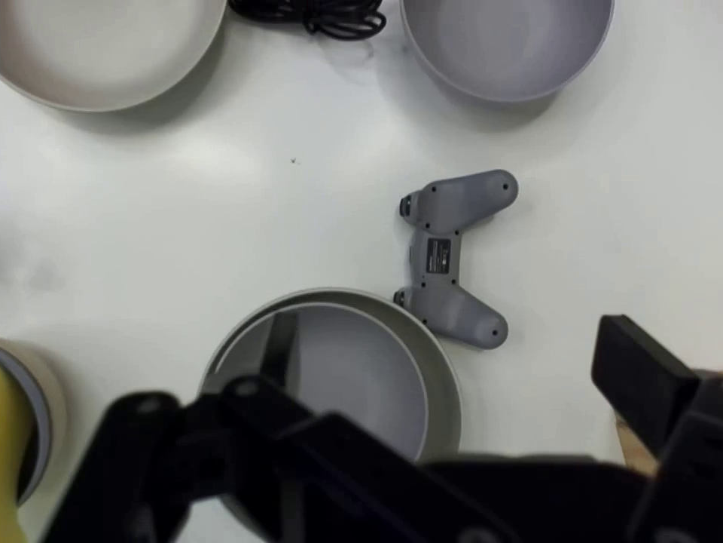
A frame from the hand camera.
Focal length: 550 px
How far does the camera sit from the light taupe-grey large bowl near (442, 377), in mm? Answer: 467 millimeters
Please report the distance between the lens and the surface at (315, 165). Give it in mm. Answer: 493 millimeters
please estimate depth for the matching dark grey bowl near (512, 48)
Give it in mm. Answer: 482 millimeters
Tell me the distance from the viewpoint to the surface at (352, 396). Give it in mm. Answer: 485 millimeters
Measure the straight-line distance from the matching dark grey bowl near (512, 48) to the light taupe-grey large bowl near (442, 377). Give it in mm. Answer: 289 millimeters
